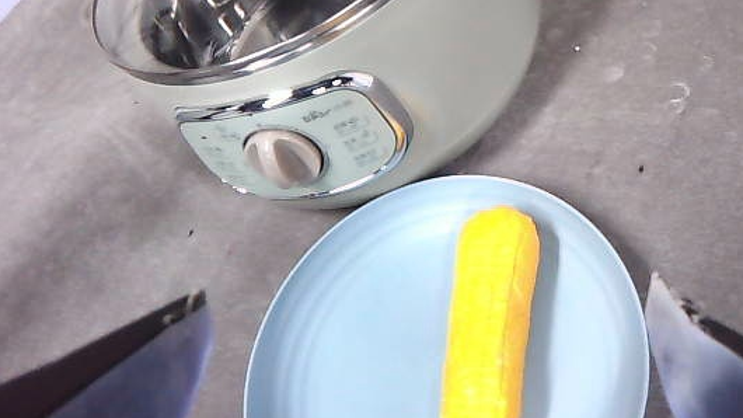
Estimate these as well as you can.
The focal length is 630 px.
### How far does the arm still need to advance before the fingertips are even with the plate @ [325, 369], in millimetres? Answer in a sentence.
The axial distance from the jaws to the plate @ [325, 369] is 165 millimetres.

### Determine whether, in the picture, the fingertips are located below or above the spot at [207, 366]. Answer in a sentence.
In the picture, the fingertips are above the spot at [207, 366].

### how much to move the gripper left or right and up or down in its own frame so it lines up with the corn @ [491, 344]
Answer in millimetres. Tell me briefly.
Shift 25 millimetres to the right and 93 millimetres down.

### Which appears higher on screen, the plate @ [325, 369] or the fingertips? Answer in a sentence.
The fingertips are higher in the image.

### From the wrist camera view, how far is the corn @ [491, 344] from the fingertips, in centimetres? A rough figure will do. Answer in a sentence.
The gap between the jaw tips and the corn @ [491, 344] is about 15 centimetres.

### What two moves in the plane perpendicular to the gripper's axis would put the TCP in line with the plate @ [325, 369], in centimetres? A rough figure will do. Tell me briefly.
It's 6 centimetres to the left and 14 centimetres down.

